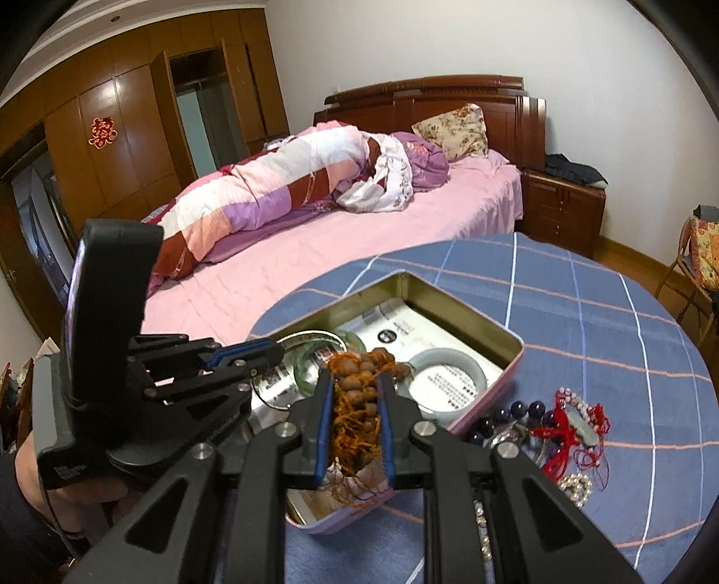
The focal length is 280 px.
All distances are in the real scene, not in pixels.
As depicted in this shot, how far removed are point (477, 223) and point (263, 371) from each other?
0.924 metres

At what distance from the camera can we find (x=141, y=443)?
0.245 feet

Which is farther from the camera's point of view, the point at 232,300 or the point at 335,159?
the point at 335,159

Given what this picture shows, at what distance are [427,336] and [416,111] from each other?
1933mm

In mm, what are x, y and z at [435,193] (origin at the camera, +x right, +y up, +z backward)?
(342, 461, -1014)

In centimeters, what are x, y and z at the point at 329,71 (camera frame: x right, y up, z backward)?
(-20.4, 224.2, -190.5)

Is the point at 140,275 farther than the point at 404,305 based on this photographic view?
No

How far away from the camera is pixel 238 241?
2.767ft

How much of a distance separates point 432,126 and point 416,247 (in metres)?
1.516

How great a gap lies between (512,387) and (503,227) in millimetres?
1130

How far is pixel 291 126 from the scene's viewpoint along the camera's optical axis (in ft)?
8.784

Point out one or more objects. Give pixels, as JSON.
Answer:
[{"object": "pearl strand", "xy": [575, 485]}, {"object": "red cord bracelet", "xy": [580, 422]}, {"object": "pale bangle", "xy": [450, 360]}]

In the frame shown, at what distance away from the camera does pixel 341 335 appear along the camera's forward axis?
0.820 feet

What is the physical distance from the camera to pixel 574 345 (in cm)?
20.6

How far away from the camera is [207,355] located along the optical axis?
0.163 meters

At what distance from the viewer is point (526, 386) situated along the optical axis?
0.638 feet

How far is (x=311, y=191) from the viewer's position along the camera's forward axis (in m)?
0.886

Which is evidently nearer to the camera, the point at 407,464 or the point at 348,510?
the point at 407,464
